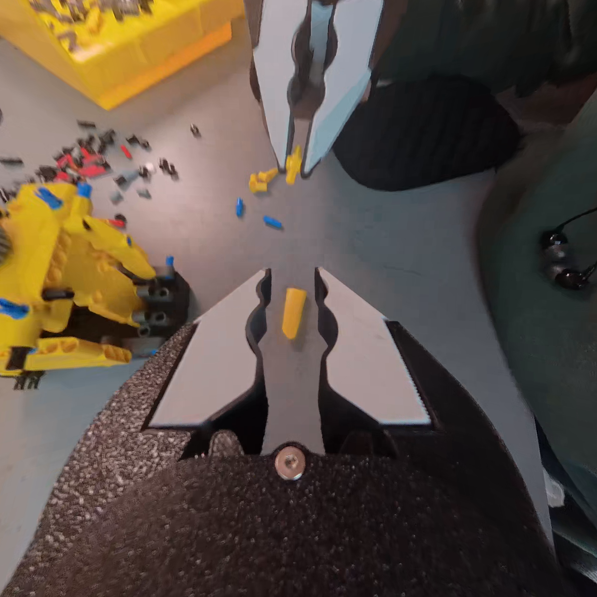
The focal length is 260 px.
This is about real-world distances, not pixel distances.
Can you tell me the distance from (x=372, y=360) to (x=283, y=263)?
0.15m

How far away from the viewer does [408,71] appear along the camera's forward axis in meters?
0.26

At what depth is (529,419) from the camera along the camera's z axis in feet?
0.58

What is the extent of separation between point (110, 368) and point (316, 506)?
0.19 metres

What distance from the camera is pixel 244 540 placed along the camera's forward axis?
4.2cm

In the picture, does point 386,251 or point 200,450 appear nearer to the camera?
point 200,450

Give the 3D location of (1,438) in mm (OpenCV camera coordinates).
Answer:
(-184, 87, 160)

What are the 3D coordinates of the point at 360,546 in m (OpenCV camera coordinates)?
(0.010, 0.040, 0.042)

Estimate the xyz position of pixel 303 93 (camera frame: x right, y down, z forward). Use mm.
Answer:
(4, -157, 198)

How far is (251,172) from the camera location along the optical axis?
0.816ft

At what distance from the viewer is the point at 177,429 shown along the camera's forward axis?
0.06 meters

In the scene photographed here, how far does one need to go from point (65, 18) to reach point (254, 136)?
0.30 meters

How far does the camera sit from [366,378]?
2.94 inches

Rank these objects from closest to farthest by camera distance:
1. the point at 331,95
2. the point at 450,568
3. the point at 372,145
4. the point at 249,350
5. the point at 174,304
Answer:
the point at 450,568 < the point at 249,350 < the point at 331,95 < the point at 174,304 < the point at 372,145

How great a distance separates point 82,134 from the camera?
259 mm

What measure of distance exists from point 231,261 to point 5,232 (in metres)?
0.13

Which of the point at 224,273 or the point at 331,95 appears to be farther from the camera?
the point at 224,273

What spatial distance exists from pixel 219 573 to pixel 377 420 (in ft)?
0.14

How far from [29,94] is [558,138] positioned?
1.726 feet

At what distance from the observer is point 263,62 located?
0.14 meters

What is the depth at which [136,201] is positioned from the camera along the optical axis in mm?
231

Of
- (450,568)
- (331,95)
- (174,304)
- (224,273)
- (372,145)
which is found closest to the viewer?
(450,568)

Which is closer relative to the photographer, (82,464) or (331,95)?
(82,464)
